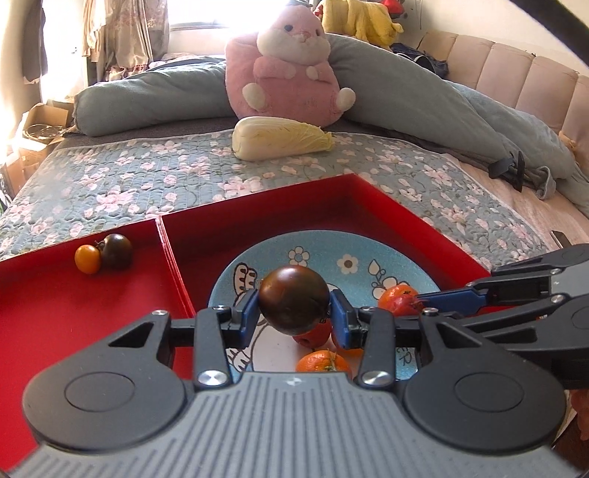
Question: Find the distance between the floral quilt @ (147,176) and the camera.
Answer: 0.410 metres.

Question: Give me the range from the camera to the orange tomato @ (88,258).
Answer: 0.223 metres.

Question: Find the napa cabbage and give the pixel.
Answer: (280,137)

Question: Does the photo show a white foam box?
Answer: No.

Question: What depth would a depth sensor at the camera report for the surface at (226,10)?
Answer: 1.658 metres.

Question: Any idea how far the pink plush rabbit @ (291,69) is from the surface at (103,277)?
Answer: 0.574 metres.

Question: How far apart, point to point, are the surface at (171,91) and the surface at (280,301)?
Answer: 0.689 metres.

